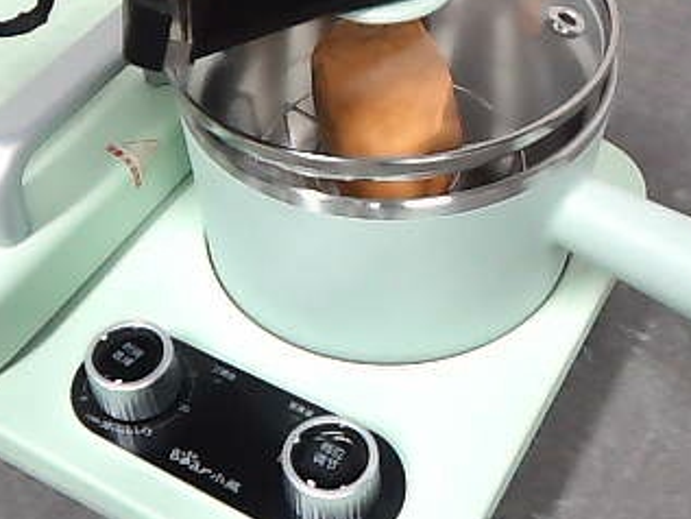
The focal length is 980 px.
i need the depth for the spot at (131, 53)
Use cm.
33.1 cm.
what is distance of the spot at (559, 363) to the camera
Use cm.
37.5 cm.
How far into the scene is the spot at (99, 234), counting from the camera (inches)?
15.6 in.
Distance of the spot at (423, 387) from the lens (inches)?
14.5 in.
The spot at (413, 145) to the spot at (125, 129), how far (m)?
0.135 m.
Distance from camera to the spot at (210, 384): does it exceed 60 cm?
No.
